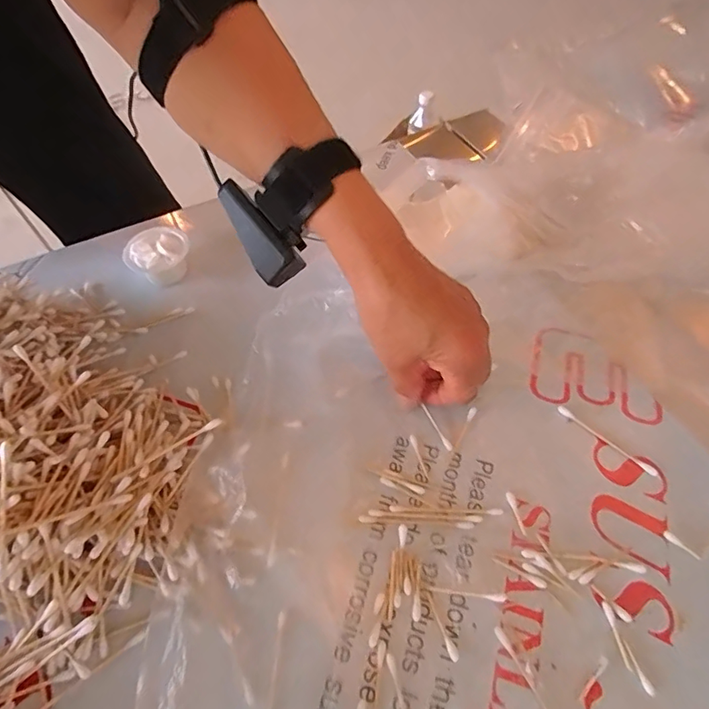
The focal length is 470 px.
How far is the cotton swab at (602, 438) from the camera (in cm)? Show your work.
Endpoints: (557, 407), (659, 476)
True span ≈ 8.5 cm
Span in the image = √((659 − 557)² + (476 − 407)²) = 123 px
Depth = focal length × true span ÷ span in the image = 470 × 8.5 ÷ 123 = 32.5 cm
